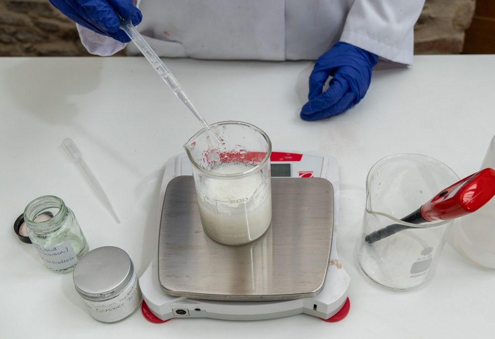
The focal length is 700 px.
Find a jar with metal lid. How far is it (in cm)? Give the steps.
Location: (108, 283)
Edge pixels: (95, 249), (121, 320)
Size in the image = √((121 - 95)² + (320 - 249)²) = 76 px
Real size ≈ 6.9 cm
Distance from the camera = focal length · real size / size in the image = 700 · 6.9 / 76 = 63.6 cm
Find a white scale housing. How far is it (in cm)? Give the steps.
Location: (254, 309)
Edge pixels: (143, 314), (336, 220)
Size in the image = √((336 - 143)² + (314 - 220)²) = 215 px
Real size ≈ 19.8 cm
Distance from the camera = focal length · real size / size in the image = 700 · 19.8 / 215 = 64.5 cm
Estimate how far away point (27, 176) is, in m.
0.778
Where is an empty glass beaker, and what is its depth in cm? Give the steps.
Location: (393, 206)
Edge pixels: (392, 289), (412, 154)
Size in the image = √((412 - 392)² + (289 - 154)²) = 136 px
Real size ≈ 13.1 cm
Distance from the camera = focal length · real size / size in the image = 700 · 13.1 / 136 = 67.4 cm
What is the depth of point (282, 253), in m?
0.647
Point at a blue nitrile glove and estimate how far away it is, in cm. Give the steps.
Location: (342, 81)
Edge pixels: (307, 119), (364, 50)
Size in the image = √((364 - 307)² + (119 - 50)²) = 89 px
Real size ≈ 10.6 cm
Distance from the camera = focal length · real size / size in the image = 700 · 10.6 / 89 = 83.4 cm
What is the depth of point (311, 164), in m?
0.748
